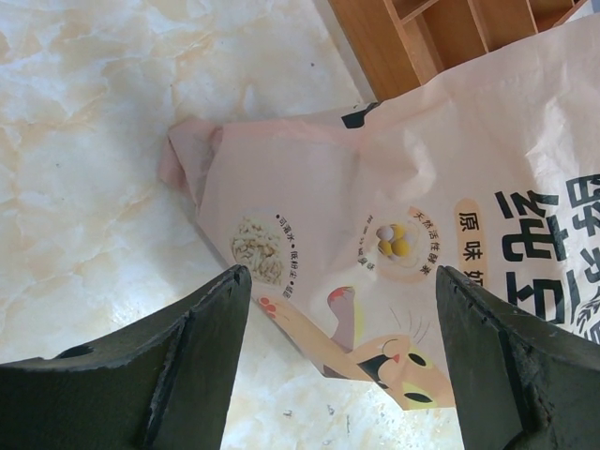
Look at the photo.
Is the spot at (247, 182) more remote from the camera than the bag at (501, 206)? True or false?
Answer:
True
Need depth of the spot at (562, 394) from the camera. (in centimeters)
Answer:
6.0 cm
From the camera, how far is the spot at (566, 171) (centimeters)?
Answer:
14.1 cm
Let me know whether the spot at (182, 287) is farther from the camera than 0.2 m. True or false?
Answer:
True
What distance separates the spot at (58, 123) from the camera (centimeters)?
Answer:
22.2 cm
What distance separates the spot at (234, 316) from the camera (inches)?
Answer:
5.2 in
